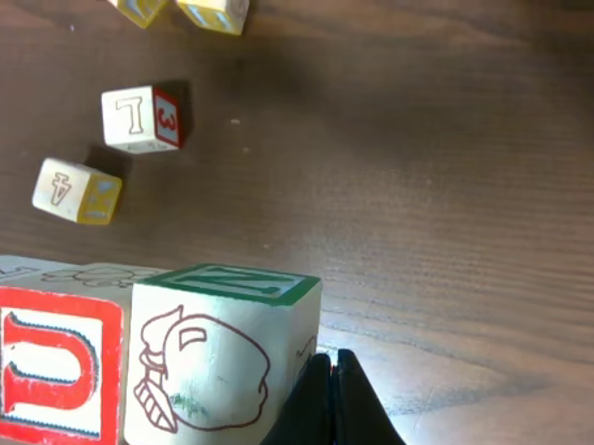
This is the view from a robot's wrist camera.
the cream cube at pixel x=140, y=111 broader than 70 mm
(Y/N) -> N
